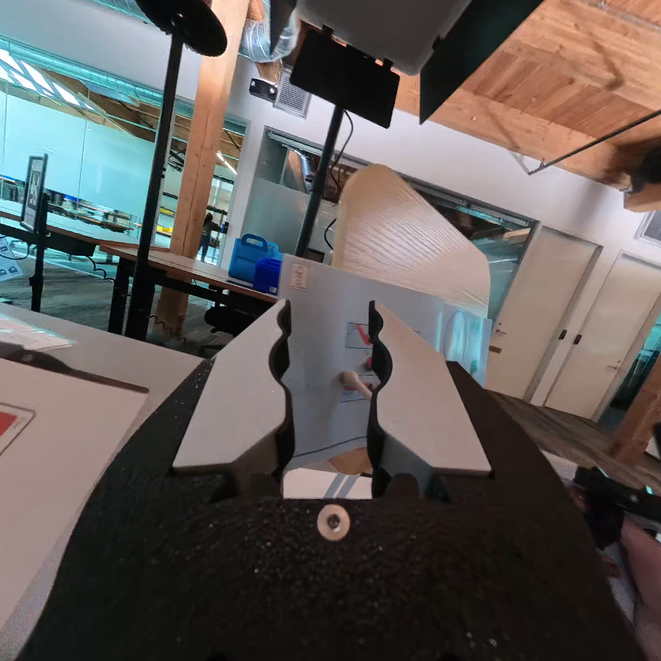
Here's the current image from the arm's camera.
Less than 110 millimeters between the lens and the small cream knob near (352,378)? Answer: no
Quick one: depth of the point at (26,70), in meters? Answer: 3.427 meters
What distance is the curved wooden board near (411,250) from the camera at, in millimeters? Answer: 245 millimeters
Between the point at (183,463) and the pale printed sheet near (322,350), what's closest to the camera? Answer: the point at (183,463)
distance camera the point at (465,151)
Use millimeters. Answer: 3458 millimeters
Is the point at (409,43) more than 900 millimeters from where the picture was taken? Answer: no
